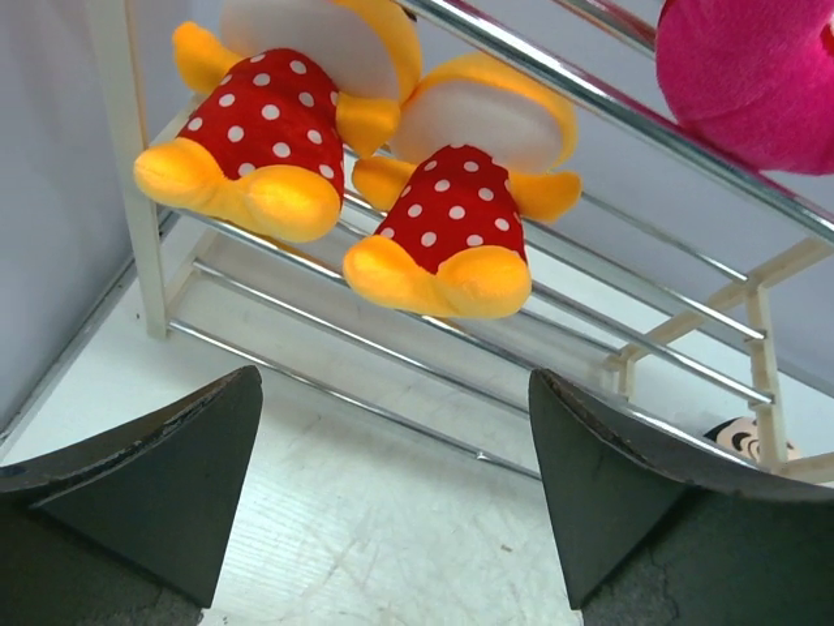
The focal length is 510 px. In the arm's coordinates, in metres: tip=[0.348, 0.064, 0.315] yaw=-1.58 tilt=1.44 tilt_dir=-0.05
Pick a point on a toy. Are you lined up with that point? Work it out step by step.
Toy: pixel (305, 77)
Where the gripper would land if lowered vertically: (273, 530)
Offset right in the picture: about -0.043 m, after correcting for the viewing angle (in raw pixels, the point is right of the landing spot)
Offset up in the picture: about 0.178 m
Picture right, in the arm's axes = (cos(yaw), sin(yaw)) = (cos(-1.58), sin(-1.58)) = (-0.009, -1.000)
Picture up, in the arm's axes = (-sin(yaw), cos(yaw)) = (1.000, -0.009)
Move = offset right * picture right + offset up * picture up = -0.043 * (-0.009, -1.000) + 0.178 * (1.000, -0.009) = (0.178, 0.041) m
New position = tip + move = (0.348, 0.064) + (0.178, 0.041) = (0.526, 0.105) m
Length of the move = sqrt(0.178^2 + 0.041^2) = 0.183 m
Lined up (within 0.02 m)? 0.183 >= 0.02, so no
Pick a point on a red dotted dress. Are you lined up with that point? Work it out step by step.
Red dotted dress: pixel (270, 111)
Where the gripper would land if lowered vertically: (273, 530)
Offset right in the picture: about -0.055 m
Offset up in the picture: about 0.153 m
Picture right, in the arm's axes = (cos(yaw), sin(yaw)) = (cos(-1.58), sin(-1.58)) = (-0.009, -1.000)
Picture up, in the arm's axes = (-sin(yaw), cos(yaw)) = (1.000, -0.009)
Move = offset right * picture right + offset up * picture up = -0.055 * (-0.009, -1.000) + 0.153 * (1.000, -0.009) = (0.153, 0.054) m
New position = tip + move = (0.348, 0.064) + (0.153, 0.054) = (0.501, 0.118) m
Length of the move = sqrt(0.153^2 + 0.054^2) = 0.162 m
Lined up (within 0.02 m)? 0.162 >= 0.02, so no
